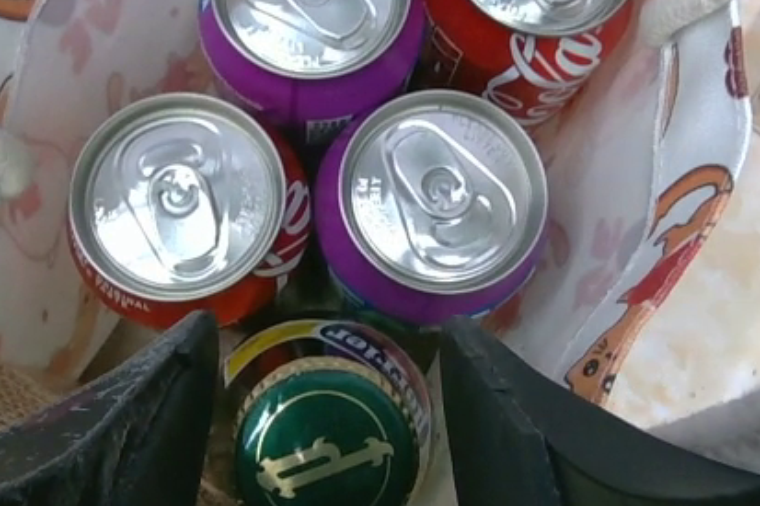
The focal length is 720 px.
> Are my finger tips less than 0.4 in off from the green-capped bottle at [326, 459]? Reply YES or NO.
NO
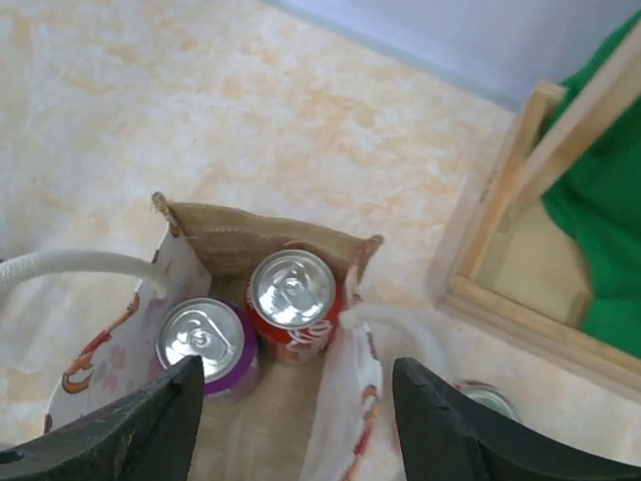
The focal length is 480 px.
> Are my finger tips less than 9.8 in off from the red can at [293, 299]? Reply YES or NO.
YES
